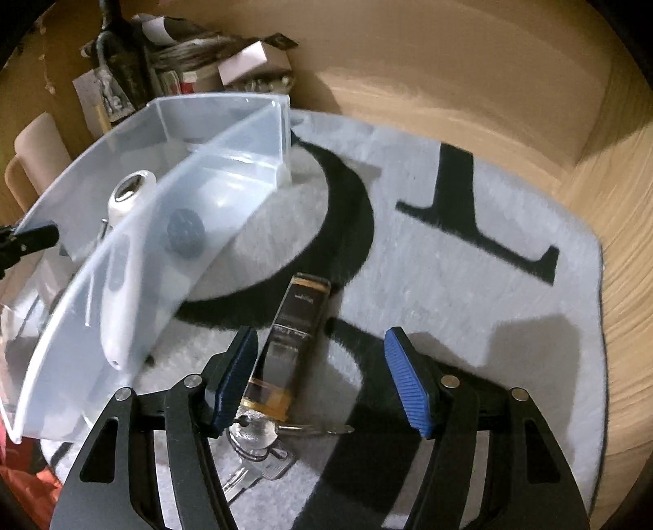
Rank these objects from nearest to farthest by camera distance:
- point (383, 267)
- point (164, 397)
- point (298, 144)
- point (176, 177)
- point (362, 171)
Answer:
1. point (164, 397)
2. point (176, 177)
3. point (383, 267)
4. point (362, 171)
5. point (298, 144)

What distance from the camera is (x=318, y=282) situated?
14.4cm

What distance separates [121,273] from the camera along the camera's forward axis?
8.6 cm

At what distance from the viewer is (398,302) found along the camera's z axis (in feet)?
0.48

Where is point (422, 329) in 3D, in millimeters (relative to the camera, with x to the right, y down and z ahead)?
(59, 34, 136)

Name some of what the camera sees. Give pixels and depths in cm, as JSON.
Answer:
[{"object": "dark rectangular key fob", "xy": [295, 330], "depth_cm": 12.6}]

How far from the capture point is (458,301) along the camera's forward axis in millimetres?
145

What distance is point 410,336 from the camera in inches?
5.25

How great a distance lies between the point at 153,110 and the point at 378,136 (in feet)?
0.80

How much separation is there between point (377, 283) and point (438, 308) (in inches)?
1.65

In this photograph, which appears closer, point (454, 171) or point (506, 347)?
point (506, 347)

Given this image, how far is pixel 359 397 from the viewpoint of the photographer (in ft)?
0.38

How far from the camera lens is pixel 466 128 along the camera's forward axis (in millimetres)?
254

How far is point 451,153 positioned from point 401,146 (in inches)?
2.37

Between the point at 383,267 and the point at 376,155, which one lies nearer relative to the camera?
the point at 383,267

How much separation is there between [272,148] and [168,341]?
148 mm

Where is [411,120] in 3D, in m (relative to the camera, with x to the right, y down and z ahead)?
(0.125, -0.206, 0.282)

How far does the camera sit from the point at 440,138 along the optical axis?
285mm
